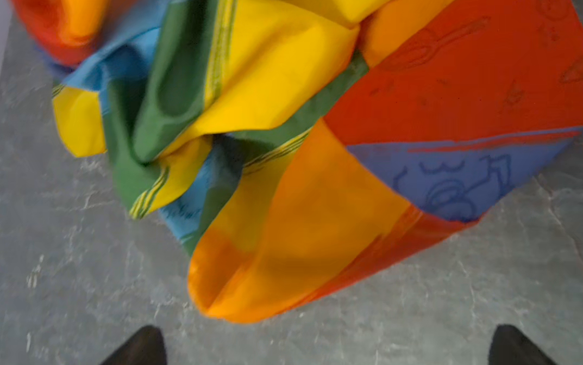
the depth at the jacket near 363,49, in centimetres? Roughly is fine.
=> 17 centimetres
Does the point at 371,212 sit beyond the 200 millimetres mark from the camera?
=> no
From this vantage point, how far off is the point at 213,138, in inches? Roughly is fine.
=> 8 inches
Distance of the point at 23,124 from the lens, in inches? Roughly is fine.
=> 16 inches
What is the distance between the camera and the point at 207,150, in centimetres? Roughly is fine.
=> 21 centimetres
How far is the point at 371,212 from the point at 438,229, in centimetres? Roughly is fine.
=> 2 centimetres
